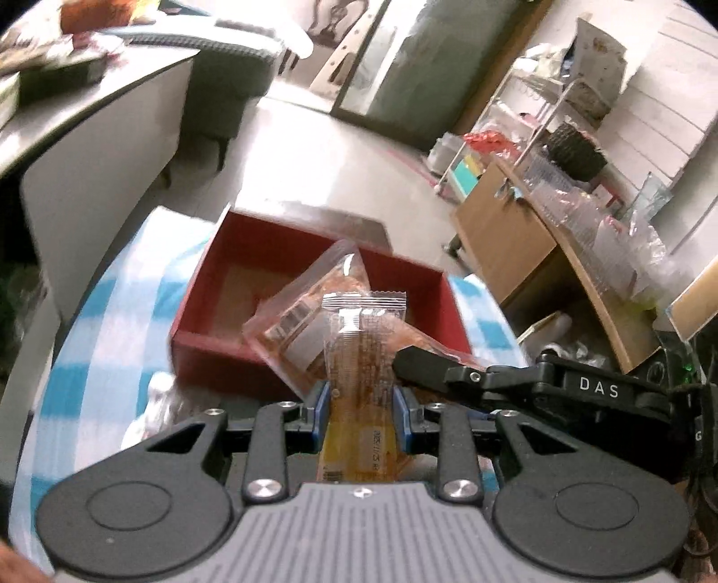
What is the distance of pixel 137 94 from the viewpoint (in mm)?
374

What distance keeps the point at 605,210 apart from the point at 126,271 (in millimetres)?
1043

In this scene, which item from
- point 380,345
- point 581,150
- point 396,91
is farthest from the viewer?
point 396,91

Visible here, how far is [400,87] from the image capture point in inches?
62.72

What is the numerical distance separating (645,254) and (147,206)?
3.940 ft

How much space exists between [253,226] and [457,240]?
0.895m

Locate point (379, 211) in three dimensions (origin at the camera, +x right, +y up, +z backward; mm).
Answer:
(68, 365, -1153)

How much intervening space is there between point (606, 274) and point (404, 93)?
5.383 ft

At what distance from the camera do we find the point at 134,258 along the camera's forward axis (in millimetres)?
316

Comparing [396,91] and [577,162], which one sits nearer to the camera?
[577,162]

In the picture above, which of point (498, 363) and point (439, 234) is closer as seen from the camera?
point (498, 363)

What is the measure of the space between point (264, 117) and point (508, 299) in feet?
4.384

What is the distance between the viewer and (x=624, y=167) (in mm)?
735

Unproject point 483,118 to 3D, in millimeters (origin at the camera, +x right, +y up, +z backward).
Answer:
(525, 840, -1192)

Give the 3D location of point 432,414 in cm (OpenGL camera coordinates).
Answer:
(2.4, -3.3, -10.6)

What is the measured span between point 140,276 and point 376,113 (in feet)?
6.021

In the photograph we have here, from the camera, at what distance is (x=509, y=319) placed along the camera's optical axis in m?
0.809

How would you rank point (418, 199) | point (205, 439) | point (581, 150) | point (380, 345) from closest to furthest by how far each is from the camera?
1. point (205, 439)
2. point (380, 345)
3. point (581, 150)
4. point (418, 199)

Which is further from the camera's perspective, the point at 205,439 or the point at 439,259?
the point at 439,259

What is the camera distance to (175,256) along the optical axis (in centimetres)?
34.4

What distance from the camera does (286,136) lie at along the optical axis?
4.190 feet

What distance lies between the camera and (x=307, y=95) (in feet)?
5.897

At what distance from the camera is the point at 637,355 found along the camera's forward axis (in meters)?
0.431
